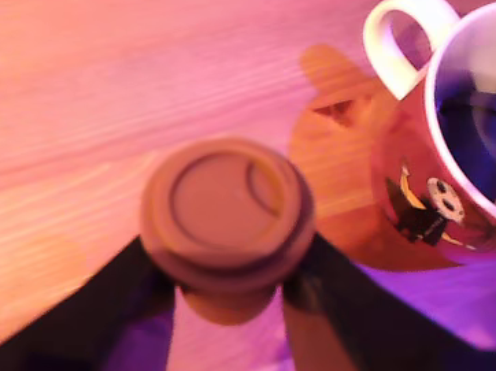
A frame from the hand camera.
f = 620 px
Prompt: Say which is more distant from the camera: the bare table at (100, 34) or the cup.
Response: bare table

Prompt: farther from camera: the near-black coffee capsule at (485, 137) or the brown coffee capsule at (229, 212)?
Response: near-black coffee capsule

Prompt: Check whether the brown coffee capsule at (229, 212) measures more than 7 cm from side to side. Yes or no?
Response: No

